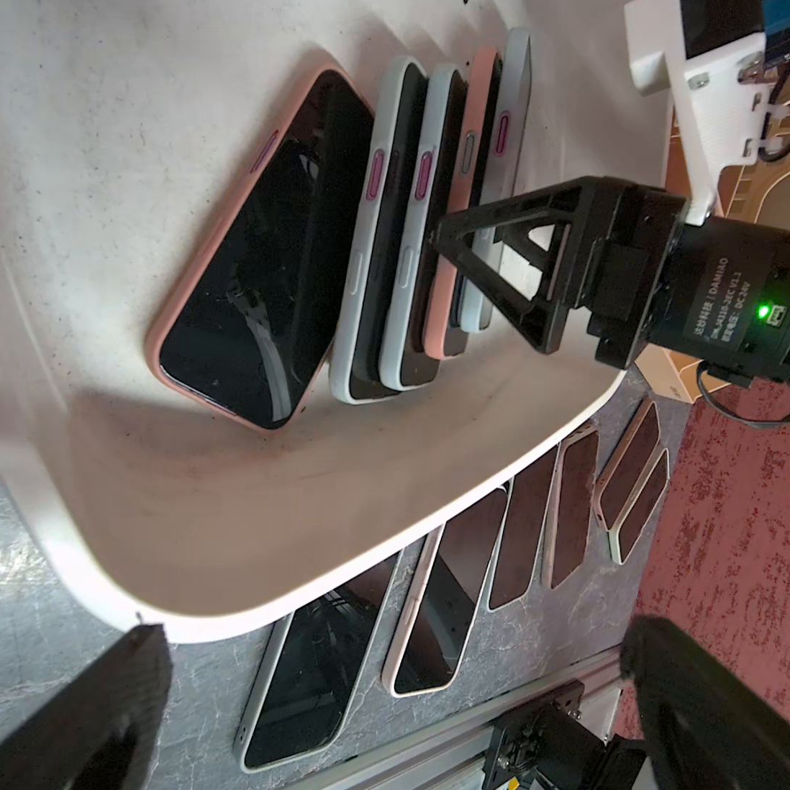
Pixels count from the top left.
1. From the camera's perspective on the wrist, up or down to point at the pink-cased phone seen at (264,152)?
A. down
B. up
B
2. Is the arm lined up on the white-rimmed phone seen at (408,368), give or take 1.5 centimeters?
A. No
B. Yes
A
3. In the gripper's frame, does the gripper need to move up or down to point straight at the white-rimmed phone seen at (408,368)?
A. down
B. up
A
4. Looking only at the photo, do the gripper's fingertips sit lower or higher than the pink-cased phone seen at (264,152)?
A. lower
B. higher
A
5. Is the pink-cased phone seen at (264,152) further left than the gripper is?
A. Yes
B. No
A
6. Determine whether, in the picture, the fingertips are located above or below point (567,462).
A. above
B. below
B
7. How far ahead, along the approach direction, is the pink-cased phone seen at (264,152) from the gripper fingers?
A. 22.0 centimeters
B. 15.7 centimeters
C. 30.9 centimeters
B
